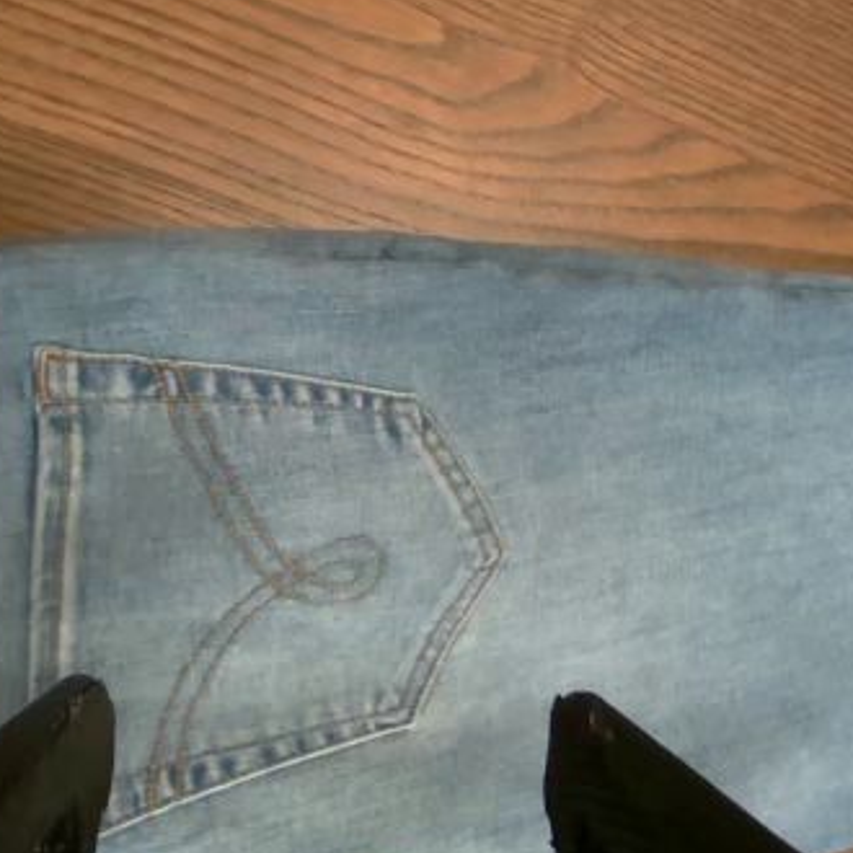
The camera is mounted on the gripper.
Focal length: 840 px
How much does the wrist need to advance for the fingertips to be even with the jeans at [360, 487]? No need to be exact. Tell me briefly. Roughly 7 inches.
